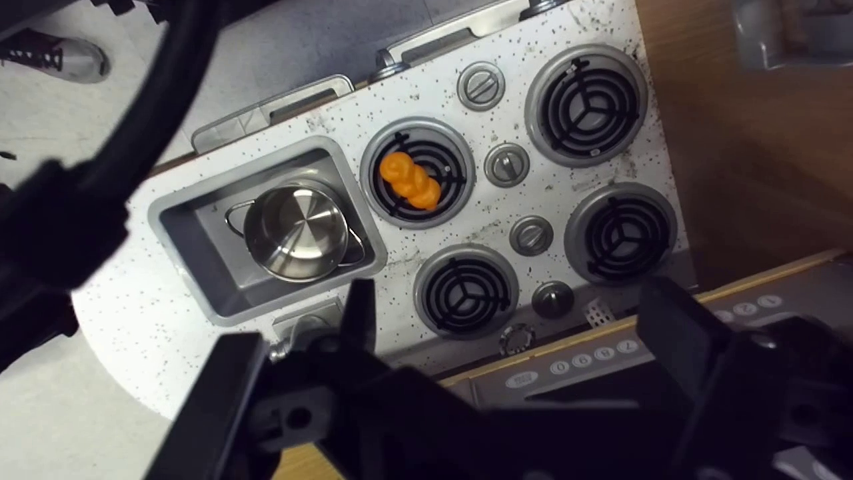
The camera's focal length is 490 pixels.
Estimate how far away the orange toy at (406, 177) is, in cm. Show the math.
Actual size ≈ 7.7 cm
Edges: (384, 157), (437, 205)
Size in pixels = √((437 - 384)² + (205 - 157)²) = 72 px
Depth = focal length · actual size / size in pixels = 490 · 7.7 / 72 = 52.4 cm
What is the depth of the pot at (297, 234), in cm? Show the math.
Actual size ≈ 12.8 cm
Edges: (250, 253), (342, 213)
Size in pixels = √((342 - 250)² + (253 - 213)²) = 100 px
Depth = focal length · actual size / size in pixels = 490 · 12.8 / 100 = 62.7 cm
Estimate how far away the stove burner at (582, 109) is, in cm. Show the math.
Actual size ≈ 10.4 cm
Edges: (543, 95), (631, 128)
Size in pixels = √((631 - 543)² + (128 - 95)²) = 94 px
Depth = focal length · actual size / size in pixels = 490 · 10.4 / 94 = 54.2 cm
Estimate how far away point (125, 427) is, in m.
1.468
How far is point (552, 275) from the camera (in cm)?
61.3
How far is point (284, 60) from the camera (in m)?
1.067
